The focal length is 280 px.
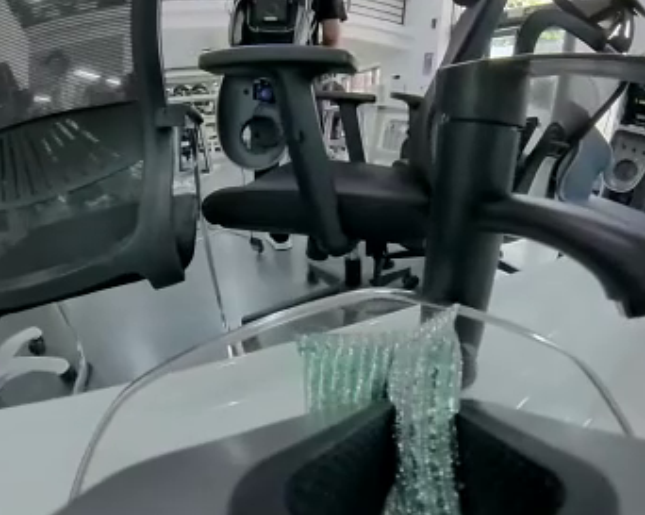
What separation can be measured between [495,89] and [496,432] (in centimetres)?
12.4

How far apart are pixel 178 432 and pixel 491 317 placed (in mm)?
179

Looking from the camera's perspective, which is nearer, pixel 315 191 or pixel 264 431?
pixel 264 431

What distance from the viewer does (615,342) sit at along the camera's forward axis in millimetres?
175

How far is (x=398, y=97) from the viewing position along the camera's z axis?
0.895 m

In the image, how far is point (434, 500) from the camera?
0.260 feet

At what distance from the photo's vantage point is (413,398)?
9.1 cm

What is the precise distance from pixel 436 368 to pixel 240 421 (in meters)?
0.117

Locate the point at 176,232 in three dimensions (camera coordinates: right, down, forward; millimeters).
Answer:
(-235, -39, 462)

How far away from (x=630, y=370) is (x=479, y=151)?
0.295 m

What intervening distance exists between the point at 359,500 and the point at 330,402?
0.039 m

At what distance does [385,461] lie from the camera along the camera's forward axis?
88mm

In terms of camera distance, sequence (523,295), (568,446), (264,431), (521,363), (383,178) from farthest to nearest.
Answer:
(383,178) → (523,295) → (521,363) → (264,431) → (568,446)

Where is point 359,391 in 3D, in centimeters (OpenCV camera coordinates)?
(1.2, 5.2, 10.5)

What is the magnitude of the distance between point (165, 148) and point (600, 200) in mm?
1423

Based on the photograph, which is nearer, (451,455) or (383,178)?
(451,455)

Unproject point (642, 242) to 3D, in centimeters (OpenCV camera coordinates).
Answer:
(8.8, -0.5, 4.7)

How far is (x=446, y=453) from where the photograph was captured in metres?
0.082

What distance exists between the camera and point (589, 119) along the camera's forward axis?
0.616m

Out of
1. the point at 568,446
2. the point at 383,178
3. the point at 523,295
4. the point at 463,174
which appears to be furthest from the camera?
the point at 383,178

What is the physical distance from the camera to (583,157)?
2.468 ft

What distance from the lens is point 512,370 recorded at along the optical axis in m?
0.156

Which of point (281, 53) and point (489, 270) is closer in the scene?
point (489, 270)
